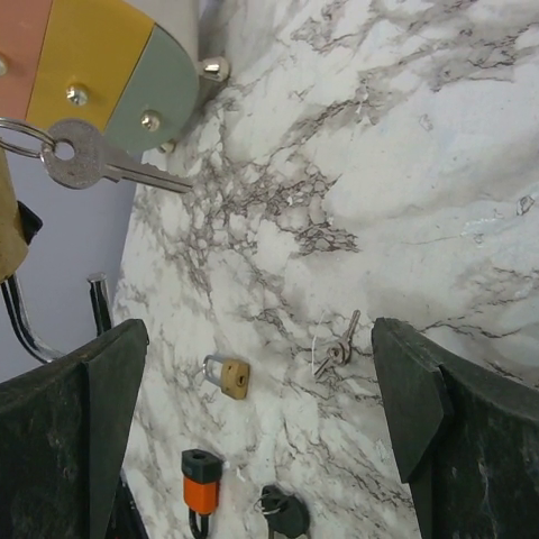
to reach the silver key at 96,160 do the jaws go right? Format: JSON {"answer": false}
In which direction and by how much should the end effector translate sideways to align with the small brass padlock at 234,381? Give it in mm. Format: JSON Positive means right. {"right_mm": -29}
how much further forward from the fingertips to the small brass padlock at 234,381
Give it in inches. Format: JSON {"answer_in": 3.1}
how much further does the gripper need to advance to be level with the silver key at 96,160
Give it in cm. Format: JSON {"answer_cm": 2.7}
